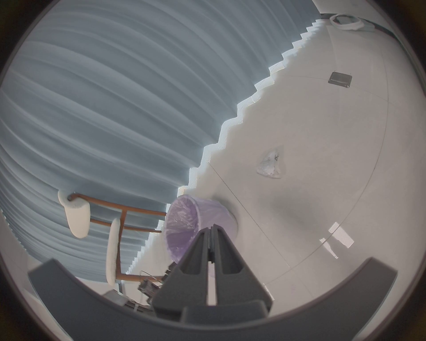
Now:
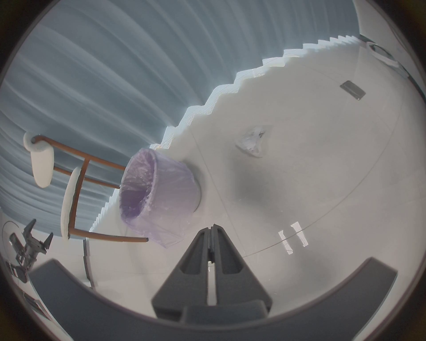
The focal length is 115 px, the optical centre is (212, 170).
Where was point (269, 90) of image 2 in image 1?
[270, 112]
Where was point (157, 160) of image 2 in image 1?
[197, 203]
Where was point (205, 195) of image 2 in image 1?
[241, 223]
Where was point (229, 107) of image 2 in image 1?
[240, 138]
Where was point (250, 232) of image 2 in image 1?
[290, 247]
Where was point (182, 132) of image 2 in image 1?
[205, 171]
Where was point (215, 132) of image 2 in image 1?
[235, 165]
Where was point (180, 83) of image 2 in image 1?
[192, 129]
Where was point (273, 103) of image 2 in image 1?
[277, 123]
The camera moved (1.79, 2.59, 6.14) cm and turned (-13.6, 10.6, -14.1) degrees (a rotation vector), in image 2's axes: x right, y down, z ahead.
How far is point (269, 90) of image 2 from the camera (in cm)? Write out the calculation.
In image 1: (270, 112)
Lens distortion: too large to triangulate
Depth by eye ≈ 44.4 cm
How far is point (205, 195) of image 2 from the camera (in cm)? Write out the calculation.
In image 1: (241, 223)
Lens distortion: small
Corrected for the turn = (241, 223) rotated by (13.6, -10.6, 14.1) degrees = (209, 195)
Disparity in x = 209 − 205 = 4 px, too small to triangulate
Depth by eye ≈ 44.9 cm
